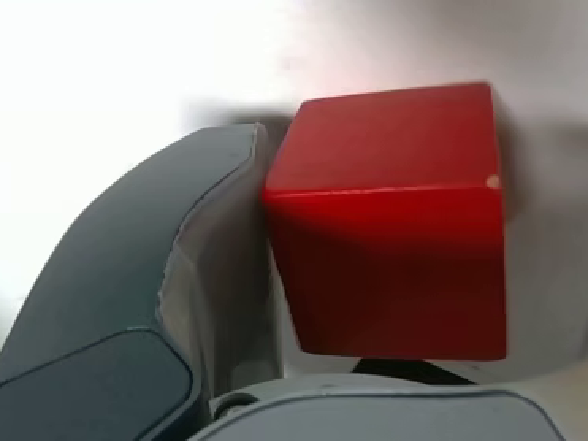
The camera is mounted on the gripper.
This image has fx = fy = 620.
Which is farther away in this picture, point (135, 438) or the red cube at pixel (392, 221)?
The red cube at pixel (392, 221).
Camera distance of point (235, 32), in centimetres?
13.2 cm.
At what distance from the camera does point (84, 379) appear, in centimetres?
6.9 cm.
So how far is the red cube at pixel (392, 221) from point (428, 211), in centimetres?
0.6 cm.
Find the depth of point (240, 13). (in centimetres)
13.0 cm.
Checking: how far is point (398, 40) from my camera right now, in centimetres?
12.6 cm.
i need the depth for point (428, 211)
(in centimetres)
10.2 cm.
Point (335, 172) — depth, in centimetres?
10.9 cm.
